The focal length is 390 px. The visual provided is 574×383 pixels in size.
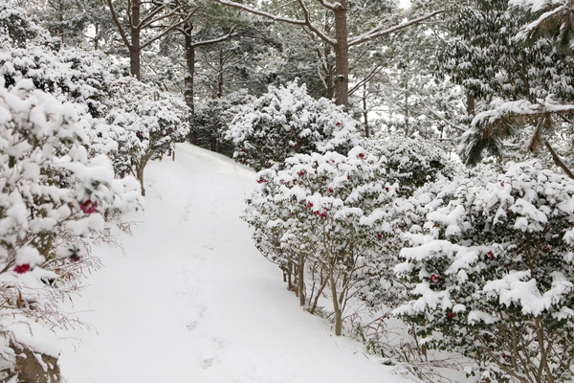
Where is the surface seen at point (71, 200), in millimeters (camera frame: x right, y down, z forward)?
(-978, 41, 1757)

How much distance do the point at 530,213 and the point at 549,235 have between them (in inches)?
19.4

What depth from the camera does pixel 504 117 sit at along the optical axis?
468cm

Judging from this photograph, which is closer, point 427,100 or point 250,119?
point 250,119

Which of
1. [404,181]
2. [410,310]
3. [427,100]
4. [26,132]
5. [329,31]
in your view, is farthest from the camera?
[427,100]

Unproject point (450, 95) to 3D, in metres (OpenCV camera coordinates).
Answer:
(7.13, -4.20, 16.94)

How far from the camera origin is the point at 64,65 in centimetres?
606

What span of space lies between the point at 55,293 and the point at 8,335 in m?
1.48

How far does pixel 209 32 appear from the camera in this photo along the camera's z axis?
59.1 ft

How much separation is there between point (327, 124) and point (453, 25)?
326cm

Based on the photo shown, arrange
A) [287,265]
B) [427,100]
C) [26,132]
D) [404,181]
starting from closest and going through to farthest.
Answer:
[26,132]
[287,265]
[404,181]
[427,100]

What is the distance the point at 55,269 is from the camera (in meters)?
4.07

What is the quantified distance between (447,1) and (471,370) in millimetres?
7454

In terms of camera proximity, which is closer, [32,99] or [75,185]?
[32,99]

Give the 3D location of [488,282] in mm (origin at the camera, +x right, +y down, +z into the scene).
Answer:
(1670, 758, 3215)

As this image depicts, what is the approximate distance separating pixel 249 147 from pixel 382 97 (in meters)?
13.9

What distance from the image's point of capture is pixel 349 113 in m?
7.99

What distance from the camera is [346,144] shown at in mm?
7418

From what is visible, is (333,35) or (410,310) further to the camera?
(333,35)

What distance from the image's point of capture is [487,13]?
6898mm

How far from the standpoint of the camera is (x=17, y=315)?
2.91 m

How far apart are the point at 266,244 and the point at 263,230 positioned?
429mm

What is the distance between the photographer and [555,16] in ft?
14.6
